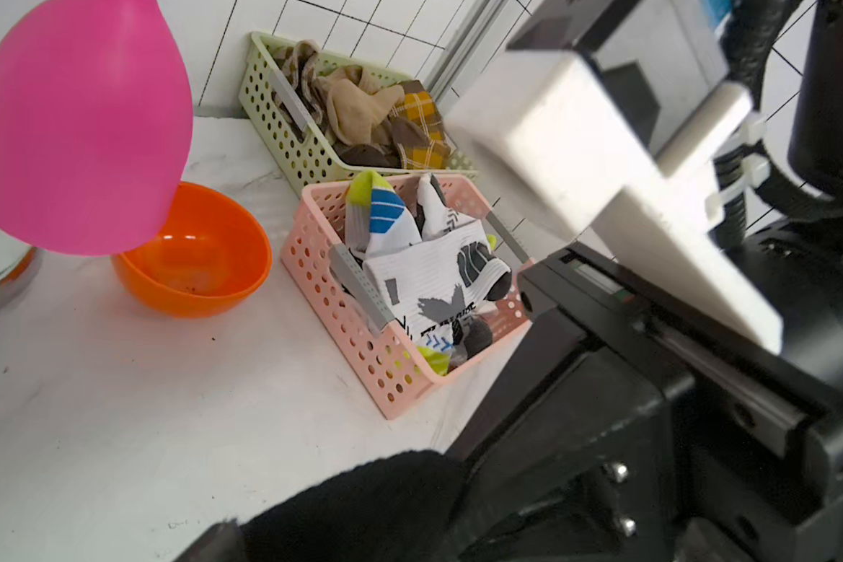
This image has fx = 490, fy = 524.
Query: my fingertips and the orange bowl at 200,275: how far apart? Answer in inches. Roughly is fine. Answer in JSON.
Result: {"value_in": 14}
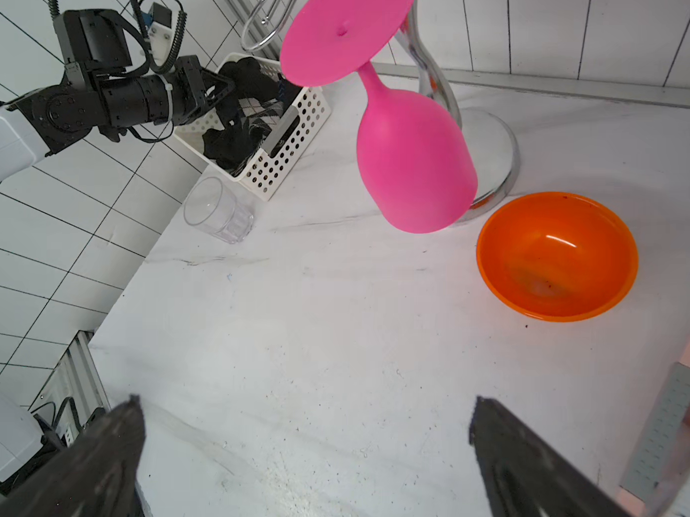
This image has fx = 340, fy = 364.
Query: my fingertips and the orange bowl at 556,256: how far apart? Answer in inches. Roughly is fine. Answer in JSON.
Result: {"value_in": 13}
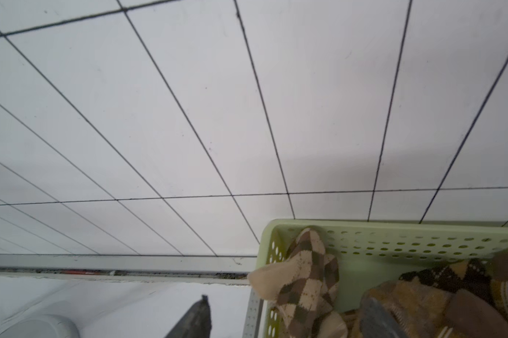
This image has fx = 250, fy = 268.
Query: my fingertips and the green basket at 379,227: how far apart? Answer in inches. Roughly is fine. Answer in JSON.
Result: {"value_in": 7}
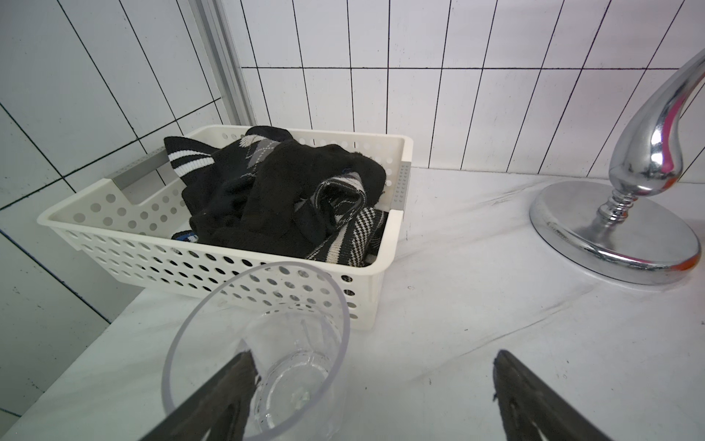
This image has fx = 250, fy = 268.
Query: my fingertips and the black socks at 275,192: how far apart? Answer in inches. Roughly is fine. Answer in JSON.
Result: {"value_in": 7}
